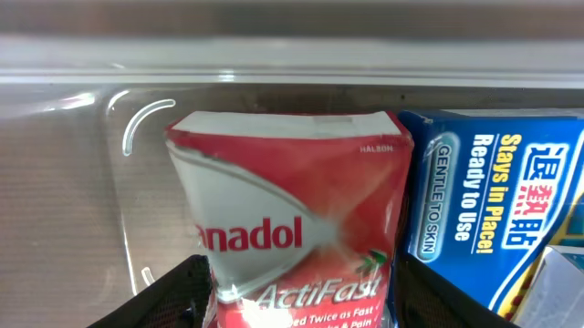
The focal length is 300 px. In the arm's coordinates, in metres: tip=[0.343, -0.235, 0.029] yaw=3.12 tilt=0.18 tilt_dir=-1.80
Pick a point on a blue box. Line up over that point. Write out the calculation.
Blue box: at (497, 204)
Where the gripper would land: (290, 269)
Gap right in the picture ≈ 0.067 m
Gap up in the picture ≈ 0.021 m
Picture right, in the arm's axes = (cos(yaw), sin(yaw)) = (cos(3.12), sin(3.12)) = (-1.000, 0.022)
Picture up, in the arm's axes = (-sin(yaw), cos(yaw)) = (-0.022, -1.000)
Move = gap right * picture right + gap up * picture up = 0.067 * (-1.000, 0.022) + 0.021 * (-0.022, -1.000) = (-0.067, -0.020) m
New position = tip + move = (0.343, -0.235) + (-0.067, -0.020) = (0.276, -0.255) m
Length of the move = sqrt((-0.067)^2 + (-0.020)^2) = 0.070 m
Lined up before the move (within 0.02 m)? 0.070 >= 0.02, so no
